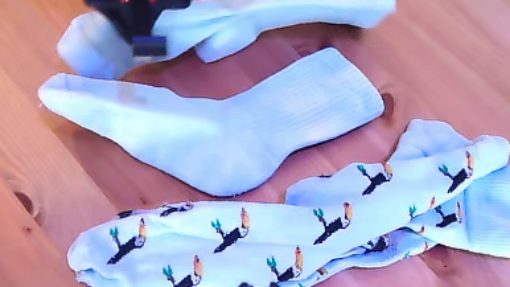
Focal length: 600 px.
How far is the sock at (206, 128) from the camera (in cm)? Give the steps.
Physical span ~ 19.2 cm
Endpoints: (109, 138), (383, 111)
Span in the image = sqrt((383 - 109)**2 + (138 - 111)**2) = 275 px
Depth = focal length * physical span / span in the image = 600 * 19.2 / 275 = 41.9 cm
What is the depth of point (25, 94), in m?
0.414
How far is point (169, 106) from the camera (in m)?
0.394
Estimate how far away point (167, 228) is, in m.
0.352
